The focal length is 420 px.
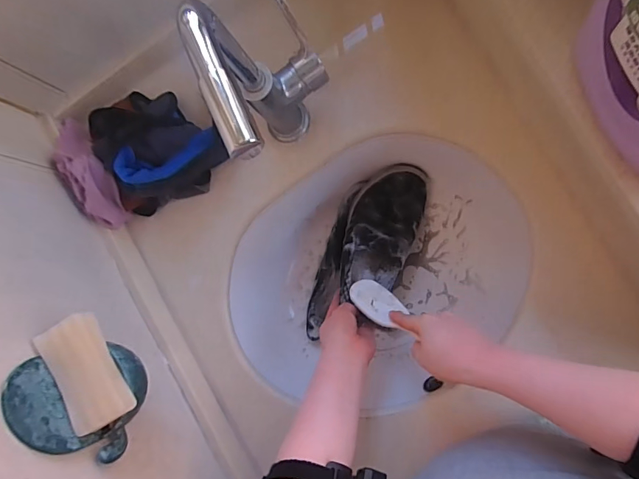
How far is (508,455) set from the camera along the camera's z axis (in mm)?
380

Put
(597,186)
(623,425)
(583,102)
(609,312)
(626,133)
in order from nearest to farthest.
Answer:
(623,425), (626,133), (583,102), (597,186), (609,312)

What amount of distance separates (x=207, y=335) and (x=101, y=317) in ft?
0.421

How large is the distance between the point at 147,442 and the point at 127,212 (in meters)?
0.302

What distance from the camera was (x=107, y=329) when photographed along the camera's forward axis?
20.45 inches

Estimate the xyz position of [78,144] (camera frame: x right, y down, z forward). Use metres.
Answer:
(-0.329, -0.129, 0.629)

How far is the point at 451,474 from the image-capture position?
391mm

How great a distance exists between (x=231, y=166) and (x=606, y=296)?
512 mm

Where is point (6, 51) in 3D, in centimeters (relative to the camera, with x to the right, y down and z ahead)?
(-35.0, -20.9, 53.2)

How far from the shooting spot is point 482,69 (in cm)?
52.0

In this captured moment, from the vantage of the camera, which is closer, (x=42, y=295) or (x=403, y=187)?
(x=42, y=295)

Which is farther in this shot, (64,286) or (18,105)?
(18,105)

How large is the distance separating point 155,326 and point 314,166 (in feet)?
0.981

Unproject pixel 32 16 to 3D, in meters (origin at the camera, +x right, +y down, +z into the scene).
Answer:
(-0.309, -0.241, 0.514)

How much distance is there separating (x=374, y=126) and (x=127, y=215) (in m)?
0.357

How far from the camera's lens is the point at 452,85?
0.538 meters

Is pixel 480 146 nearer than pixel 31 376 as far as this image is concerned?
No

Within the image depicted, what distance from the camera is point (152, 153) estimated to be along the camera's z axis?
0.549 metres

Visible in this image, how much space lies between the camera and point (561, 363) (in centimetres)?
32.2

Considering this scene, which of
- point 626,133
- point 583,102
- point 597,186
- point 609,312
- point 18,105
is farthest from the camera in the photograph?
point 18,105

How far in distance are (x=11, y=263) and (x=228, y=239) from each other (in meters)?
0.234

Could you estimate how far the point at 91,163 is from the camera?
0.563 metres

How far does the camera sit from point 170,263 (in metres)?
0.611
